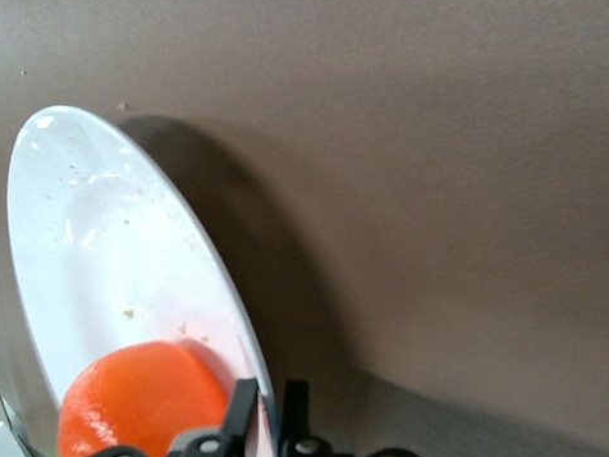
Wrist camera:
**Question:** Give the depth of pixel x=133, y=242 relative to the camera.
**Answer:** Roughly 23.4 cm.

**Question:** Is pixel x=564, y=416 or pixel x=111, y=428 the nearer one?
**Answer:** It's pixel x=564, y=416.

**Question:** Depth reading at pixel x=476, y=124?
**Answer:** It's about 11.4 cm away.

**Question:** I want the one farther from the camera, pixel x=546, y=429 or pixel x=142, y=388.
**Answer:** Pixel x=142, y=388, I'd say.

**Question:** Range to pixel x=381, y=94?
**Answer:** About 12.9 cm from the camera.

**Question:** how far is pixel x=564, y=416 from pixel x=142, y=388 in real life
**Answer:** Somewhere around 14.9 cm.

